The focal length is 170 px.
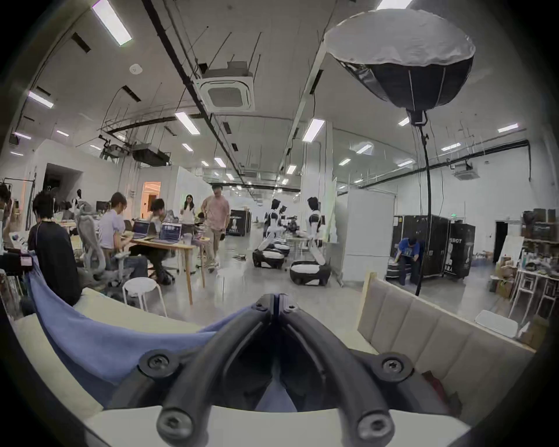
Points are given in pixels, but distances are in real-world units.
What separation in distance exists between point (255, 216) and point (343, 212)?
5167mm

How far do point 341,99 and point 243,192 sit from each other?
5742 mm

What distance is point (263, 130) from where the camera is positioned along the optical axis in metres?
6.193

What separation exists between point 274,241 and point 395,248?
119.05 inches

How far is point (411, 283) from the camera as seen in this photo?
106.43 inches

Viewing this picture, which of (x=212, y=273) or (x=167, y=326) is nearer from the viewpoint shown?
(x=167, y=326)

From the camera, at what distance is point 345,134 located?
5985mm

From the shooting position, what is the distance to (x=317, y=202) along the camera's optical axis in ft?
9.288

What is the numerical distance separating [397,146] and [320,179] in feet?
14.769

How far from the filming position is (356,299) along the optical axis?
2.181 metres

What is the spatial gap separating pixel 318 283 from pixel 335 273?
62.6cm

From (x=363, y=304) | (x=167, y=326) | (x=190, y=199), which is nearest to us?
(x=167, y=326)

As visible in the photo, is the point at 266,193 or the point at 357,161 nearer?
the point at 357,161

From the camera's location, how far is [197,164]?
7050 millimetres

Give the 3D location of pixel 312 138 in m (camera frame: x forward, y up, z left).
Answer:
(4.092, 2.323, -0.906)

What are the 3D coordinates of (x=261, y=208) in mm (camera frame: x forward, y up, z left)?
(7756, 706, 835)

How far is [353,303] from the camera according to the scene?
2.058 metres

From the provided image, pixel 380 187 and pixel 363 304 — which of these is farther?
pixel 380 187

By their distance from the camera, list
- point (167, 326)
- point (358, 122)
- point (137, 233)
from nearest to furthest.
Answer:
point (167, 326) → point (137, 233) → point (358, 122)

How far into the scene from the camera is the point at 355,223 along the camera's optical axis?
2742mm

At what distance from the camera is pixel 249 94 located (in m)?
2.287

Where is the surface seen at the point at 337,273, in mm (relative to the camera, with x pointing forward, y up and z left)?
(3005, -958, -1125)

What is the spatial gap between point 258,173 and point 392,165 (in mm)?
6780
